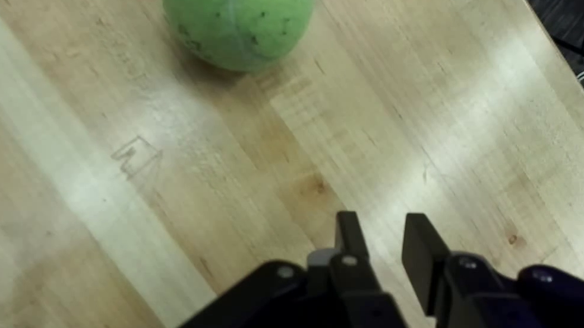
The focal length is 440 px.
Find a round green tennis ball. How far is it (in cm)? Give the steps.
Position in the image: (237, 22)
Edges: (172, 27), (306, 27)
Size in pixels = 306 − 172 = 134 px
Physical size ≈ 5.5 cm
Depth = focal length × physical size ÷ size in pixels = 440 × 5.5 ÷ 134 = 18.1 cm
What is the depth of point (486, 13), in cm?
26.7
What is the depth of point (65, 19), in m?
0.204
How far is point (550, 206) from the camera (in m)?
0.268
